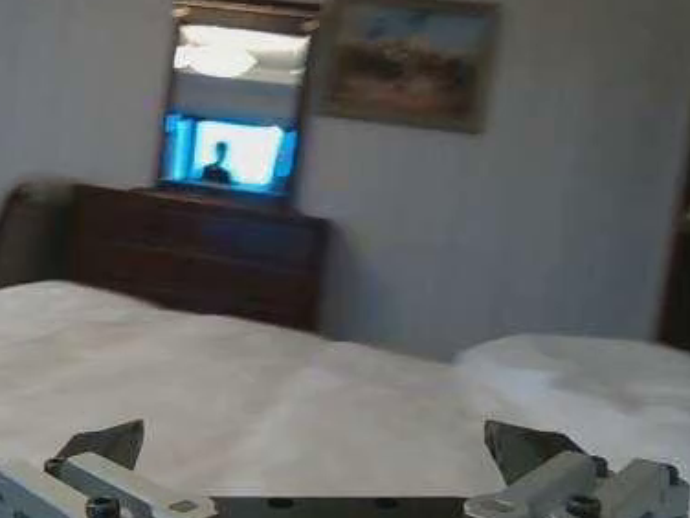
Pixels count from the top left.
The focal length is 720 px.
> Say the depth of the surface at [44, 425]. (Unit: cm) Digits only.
69.7
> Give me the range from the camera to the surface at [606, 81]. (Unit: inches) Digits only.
136.5
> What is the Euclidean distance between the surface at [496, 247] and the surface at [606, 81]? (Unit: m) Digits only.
0.915
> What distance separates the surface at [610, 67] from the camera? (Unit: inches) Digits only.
136.4
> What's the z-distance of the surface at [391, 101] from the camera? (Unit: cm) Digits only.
350.2
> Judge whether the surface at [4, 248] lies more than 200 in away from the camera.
no
